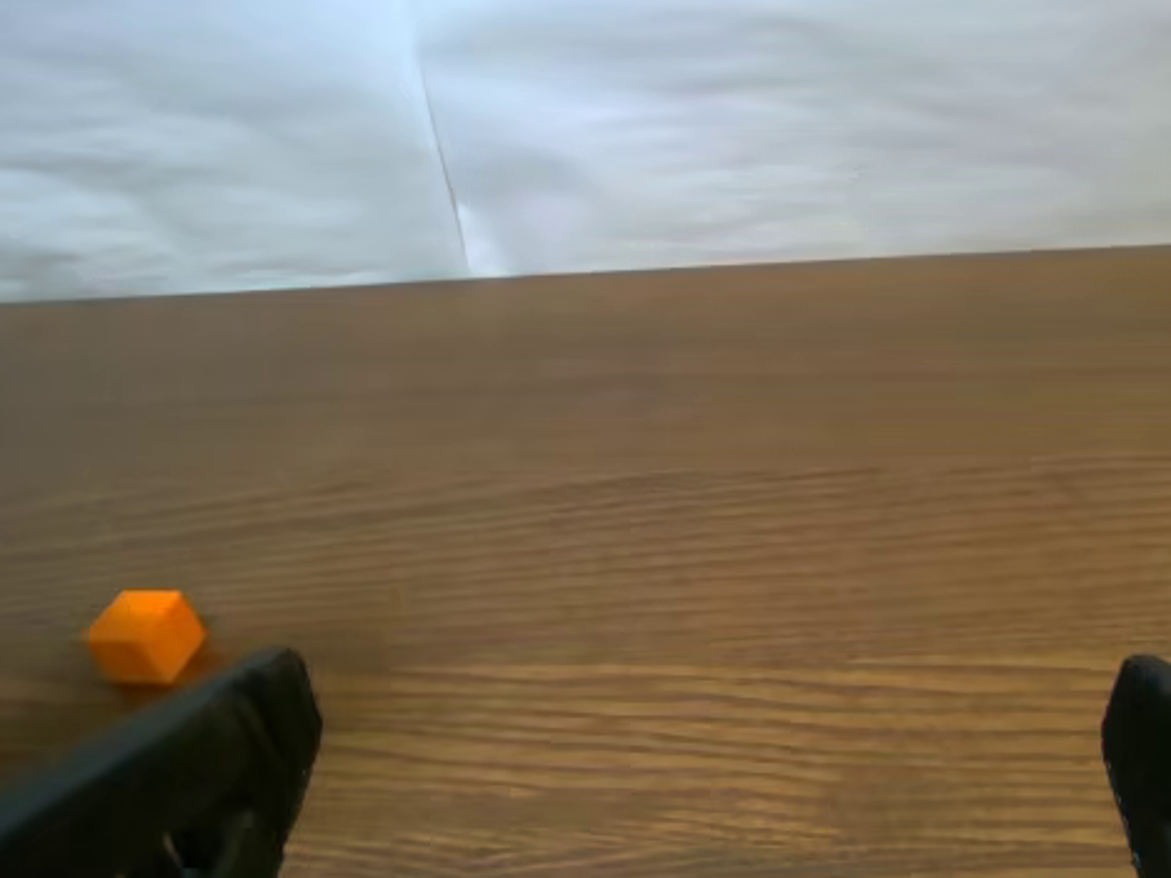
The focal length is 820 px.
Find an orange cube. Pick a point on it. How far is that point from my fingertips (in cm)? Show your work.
Where the fingertips would meet: pixel (709, 698), depth: about 9.9 cm
Orange cube: pixel (146, 631), depth: about 32.3 cm
Ahead = object depth - fingertip depth = 32.3 - 9.9 = 22.4 cm
Right of the fingertips: about -22.3 cm
Down from the fingertips: about 4.3 cm
Straight-line distance = sqrt(ahead^2 + right^2 + down^2) = sqrt(22.4^2 + (-22.3)^2 + 4.3^2) = 31.9 cm
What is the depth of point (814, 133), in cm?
57.5
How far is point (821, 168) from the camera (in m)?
0.589
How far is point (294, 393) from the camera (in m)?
0.518
